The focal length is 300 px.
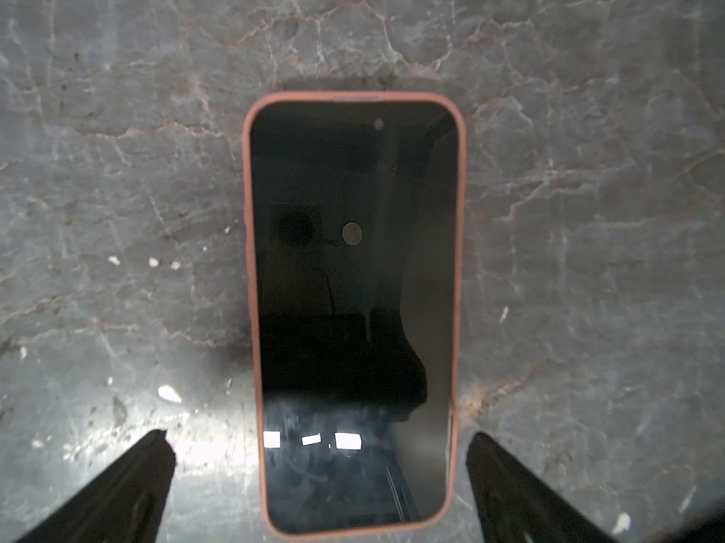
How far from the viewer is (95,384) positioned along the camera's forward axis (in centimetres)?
9.8

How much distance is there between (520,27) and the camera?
12.0 centimetres

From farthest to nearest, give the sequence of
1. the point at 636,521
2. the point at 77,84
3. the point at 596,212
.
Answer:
the point at 636,521
the point at 596,212
the point at 77,84

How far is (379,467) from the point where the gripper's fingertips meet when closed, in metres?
0.044

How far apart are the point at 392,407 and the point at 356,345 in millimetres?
29

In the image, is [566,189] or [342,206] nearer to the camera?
[342,206]

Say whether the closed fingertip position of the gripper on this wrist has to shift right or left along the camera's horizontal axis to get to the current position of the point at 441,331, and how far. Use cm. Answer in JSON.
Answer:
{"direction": "right", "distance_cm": 4.2}

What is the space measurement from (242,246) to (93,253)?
0.051 metres

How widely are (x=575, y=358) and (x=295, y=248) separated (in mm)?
125

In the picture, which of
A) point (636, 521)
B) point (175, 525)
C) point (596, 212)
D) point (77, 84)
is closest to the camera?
point (77, 84)

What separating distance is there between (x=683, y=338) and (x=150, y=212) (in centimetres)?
22.3

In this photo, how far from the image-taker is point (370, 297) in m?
0.116

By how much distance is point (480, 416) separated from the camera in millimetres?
134

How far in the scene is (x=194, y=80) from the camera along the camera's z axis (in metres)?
0.096

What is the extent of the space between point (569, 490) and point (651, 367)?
62 mm

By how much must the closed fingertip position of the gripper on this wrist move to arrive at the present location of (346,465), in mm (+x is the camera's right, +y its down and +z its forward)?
(5, 23, 29)

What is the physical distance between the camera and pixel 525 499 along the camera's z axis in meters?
0.074

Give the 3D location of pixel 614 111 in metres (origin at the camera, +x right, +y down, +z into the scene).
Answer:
(0.096, -0.058, 0.133)

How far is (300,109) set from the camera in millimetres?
104

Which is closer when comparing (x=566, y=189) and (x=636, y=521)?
(x=566, y=189)

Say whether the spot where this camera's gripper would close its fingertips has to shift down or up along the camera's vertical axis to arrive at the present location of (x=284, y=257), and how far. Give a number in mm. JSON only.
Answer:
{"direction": "up", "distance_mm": 55}

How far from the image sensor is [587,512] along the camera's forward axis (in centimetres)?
15.3

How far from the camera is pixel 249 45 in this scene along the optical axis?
0.099 m

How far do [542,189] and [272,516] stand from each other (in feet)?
0.531

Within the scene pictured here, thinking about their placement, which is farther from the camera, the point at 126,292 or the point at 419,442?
the point at 419,442

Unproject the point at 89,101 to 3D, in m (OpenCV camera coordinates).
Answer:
(-0.090, -0.053, 0.089)

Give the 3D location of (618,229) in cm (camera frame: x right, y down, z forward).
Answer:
(10.2, -1.6, 13.9)
